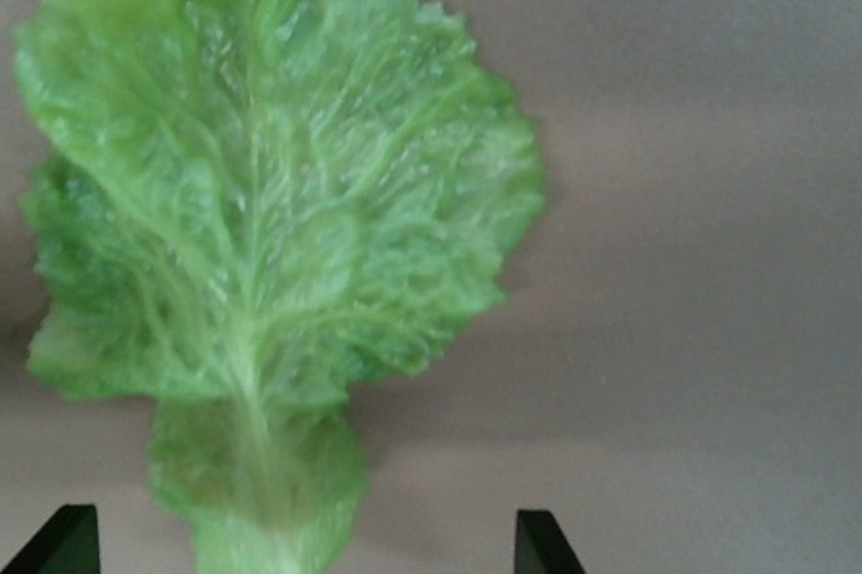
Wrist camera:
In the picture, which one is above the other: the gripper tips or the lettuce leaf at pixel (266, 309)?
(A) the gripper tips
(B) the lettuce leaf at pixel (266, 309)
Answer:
(B) the lettuce leaf at pixel (266, 309)
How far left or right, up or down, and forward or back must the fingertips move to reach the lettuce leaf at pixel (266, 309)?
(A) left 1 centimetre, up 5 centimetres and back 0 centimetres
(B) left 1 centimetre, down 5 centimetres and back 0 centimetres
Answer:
(A) left 1 centimetre, up 5 centimetres and back 0 centimetres
